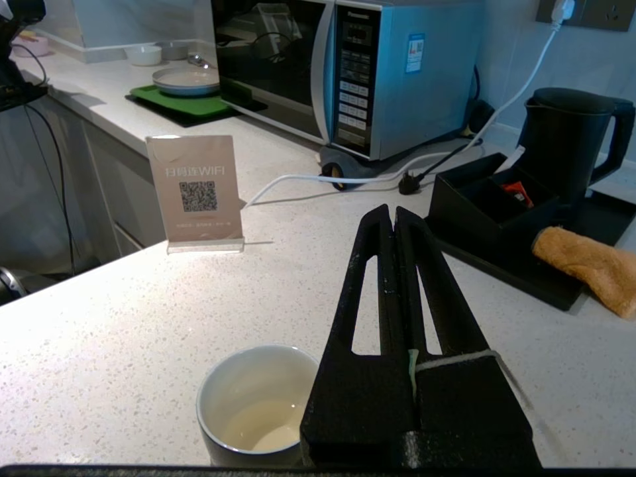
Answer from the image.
**Question:** How far away from the viewer does the cup at (254, 405) sit?
**Answer:** 32.6 centimetres

**Question:** If I'm looking through this camera, how far away is the black kettle at (567, 142)?
**Answer:** 60.1 centimetres

**Question:** Could you check which is nearer to the camera, the microwave at (354, 73) or the point at (24, 186)?
**Answer:** the microwave at (354, 73)

